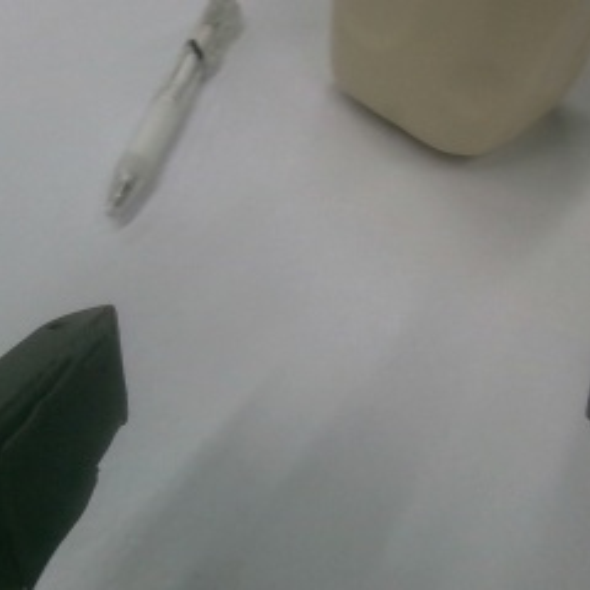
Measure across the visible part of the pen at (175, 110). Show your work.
Physical size ≈ 1.5 cm
Edge pixels: (152, 98), (189, 118)
Size in pixels = √((189 − 152)² + (118 − 98)²) = 42 px
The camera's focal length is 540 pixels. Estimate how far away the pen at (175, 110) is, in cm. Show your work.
Distance = focal length × physical size ÷ size in pixels = 540 × 1.5 ÷ 42 = 19.3 cm
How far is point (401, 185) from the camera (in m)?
0.19
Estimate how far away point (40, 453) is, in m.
0.07
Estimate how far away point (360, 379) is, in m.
0.15
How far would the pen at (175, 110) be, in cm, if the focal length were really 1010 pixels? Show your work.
Distance = focal length × physical size ÷ size in pixels = 1010 × 1.5 ÷ 42 = 36.1 cm
